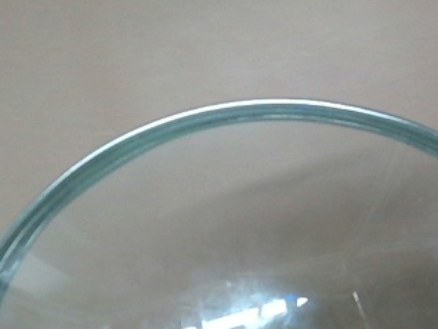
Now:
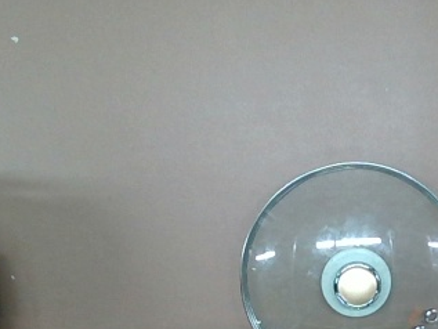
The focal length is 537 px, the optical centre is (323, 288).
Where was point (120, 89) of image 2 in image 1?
out of view
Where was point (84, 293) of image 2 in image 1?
out of view
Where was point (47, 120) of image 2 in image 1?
out of view
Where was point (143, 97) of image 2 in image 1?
out of view
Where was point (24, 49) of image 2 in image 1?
out of view
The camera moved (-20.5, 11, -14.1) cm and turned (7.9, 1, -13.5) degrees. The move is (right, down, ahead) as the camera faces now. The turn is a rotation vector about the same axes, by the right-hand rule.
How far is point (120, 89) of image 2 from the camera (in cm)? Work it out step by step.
Match in image 1: out of view, so can't triangulate
Depth ≈ 54.3 cm
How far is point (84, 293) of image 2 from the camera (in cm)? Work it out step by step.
Match in image 1: out of view, so can't triangulate
Depth ≈ 57.4 cm
